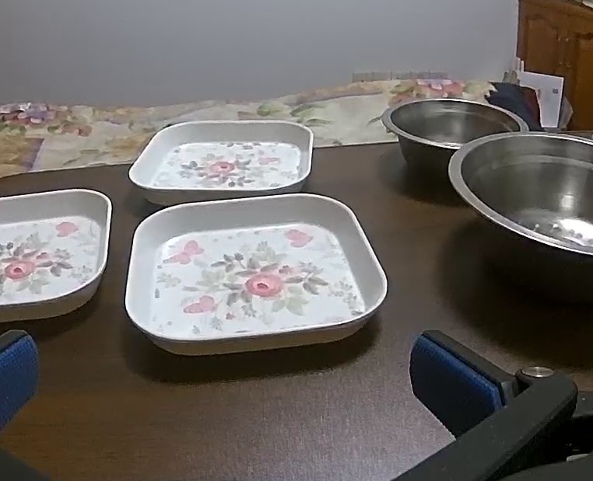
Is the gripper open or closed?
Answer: It is open.
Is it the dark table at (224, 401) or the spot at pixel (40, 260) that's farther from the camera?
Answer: the spot at pixel (40, 260)
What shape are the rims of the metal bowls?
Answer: The rims of the metal bowls are round.
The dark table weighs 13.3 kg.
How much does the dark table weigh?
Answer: The dark table weighs 13.3 kg.
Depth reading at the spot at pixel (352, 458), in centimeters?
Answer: around 25.1 cm
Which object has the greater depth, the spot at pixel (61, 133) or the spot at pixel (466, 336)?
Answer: the spot at pixel (61, 133)
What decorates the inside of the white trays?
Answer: The white trays have a printed pattern of pink flowers and grayish leaves.
